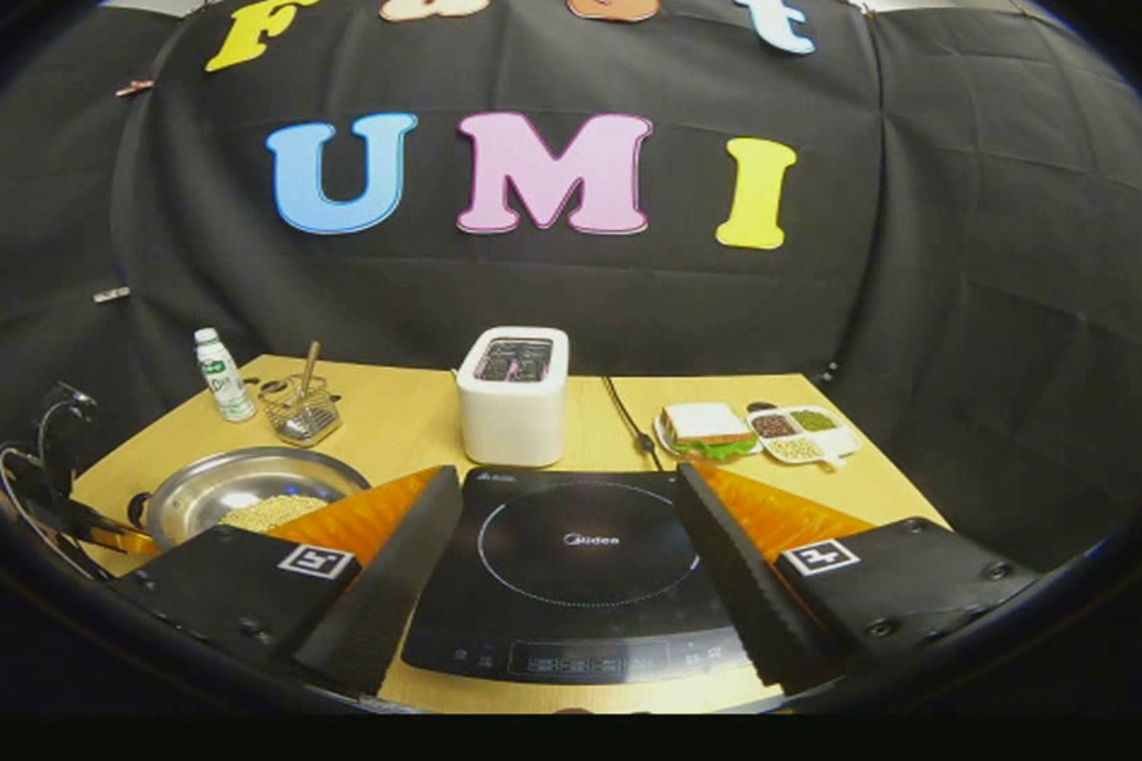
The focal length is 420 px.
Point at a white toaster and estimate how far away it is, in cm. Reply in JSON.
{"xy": [512, 377], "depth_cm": 48.5}
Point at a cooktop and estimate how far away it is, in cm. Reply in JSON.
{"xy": [566, 599], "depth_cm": 25.5}
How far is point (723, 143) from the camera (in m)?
0.657
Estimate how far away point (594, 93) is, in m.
0.620
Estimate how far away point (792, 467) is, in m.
0.453
